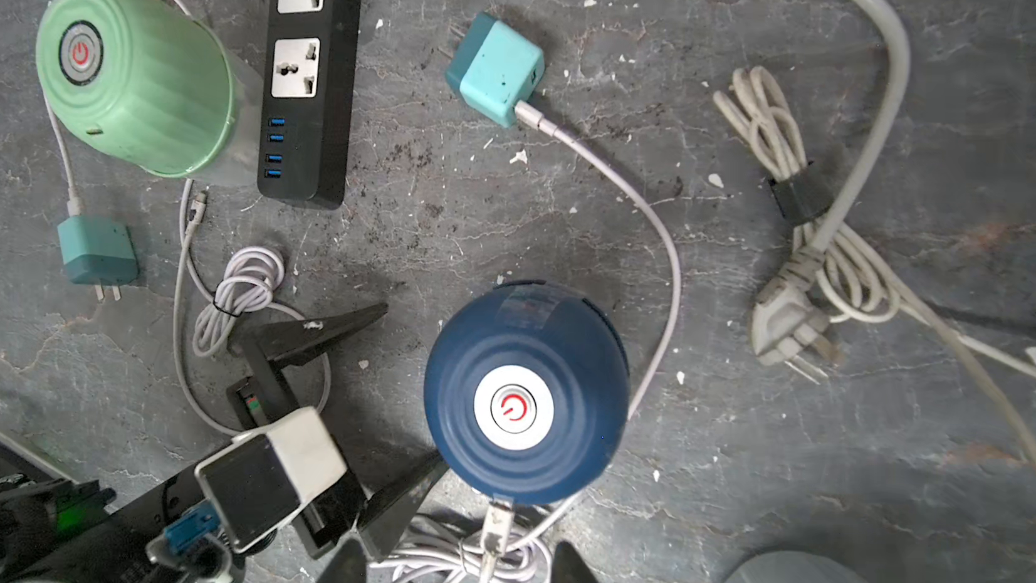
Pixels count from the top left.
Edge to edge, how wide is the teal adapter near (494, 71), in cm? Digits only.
5.0
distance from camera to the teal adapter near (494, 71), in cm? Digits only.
24.0
